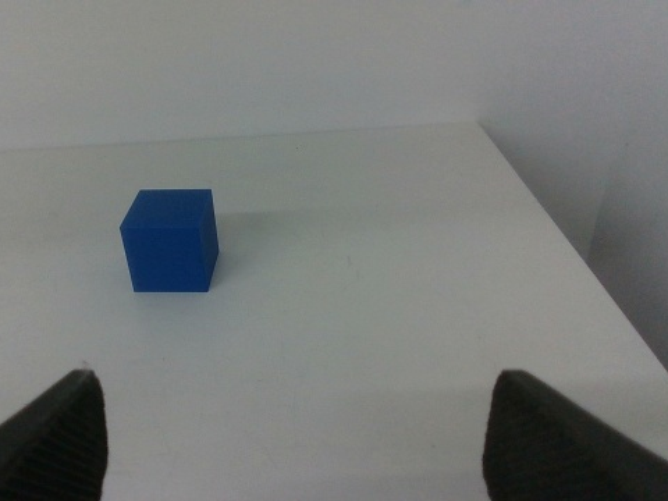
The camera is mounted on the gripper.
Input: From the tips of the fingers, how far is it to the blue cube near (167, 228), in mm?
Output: 275mm.
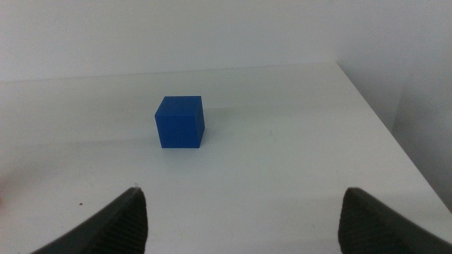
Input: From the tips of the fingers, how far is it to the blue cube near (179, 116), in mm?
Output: 274mm.
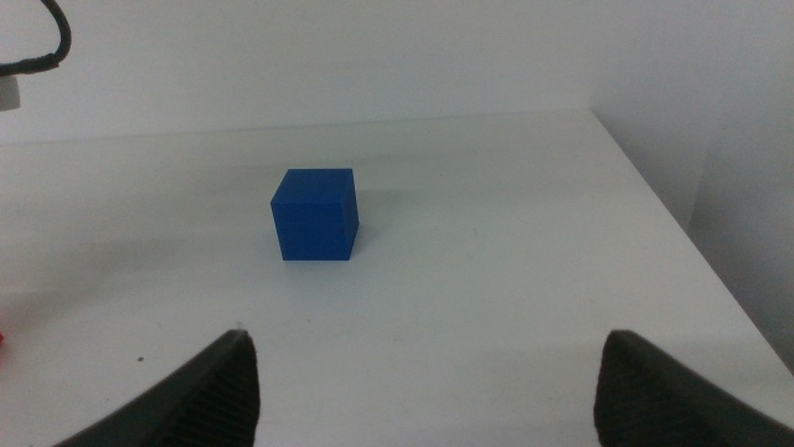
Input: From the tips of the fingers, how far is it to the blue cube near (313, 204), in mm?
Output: 275mm.
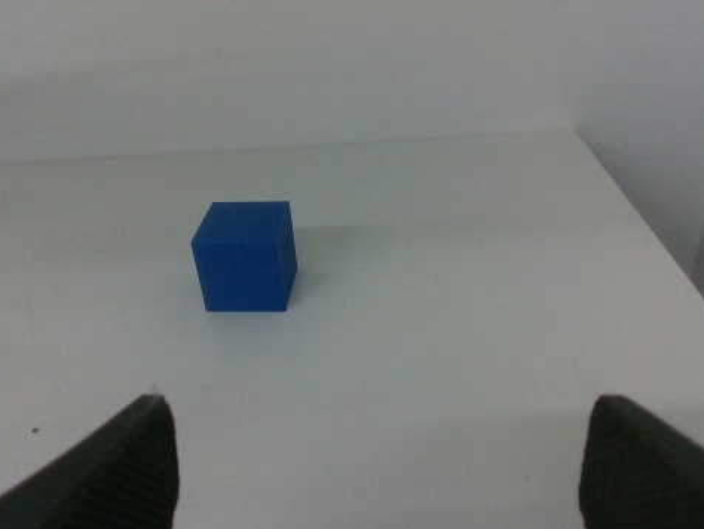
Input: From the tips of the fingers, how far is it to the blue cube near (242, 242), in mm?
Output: 274mm.
